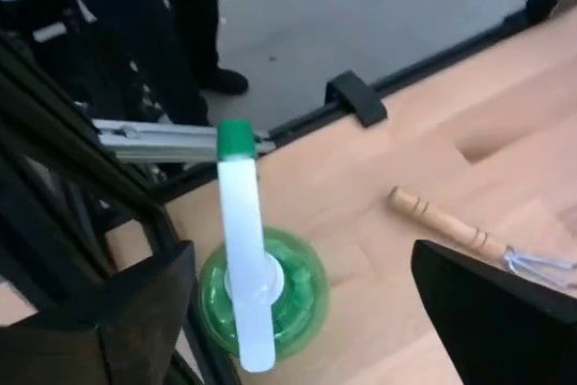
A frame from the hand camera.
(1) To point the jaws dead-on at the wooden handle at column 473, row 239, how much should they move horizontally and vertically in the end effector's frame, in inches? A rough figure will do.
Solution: 6 inches right, 3 inches down
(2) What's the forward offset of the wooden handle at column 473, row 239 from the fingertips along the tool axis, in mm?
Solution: Around 141 millimeters
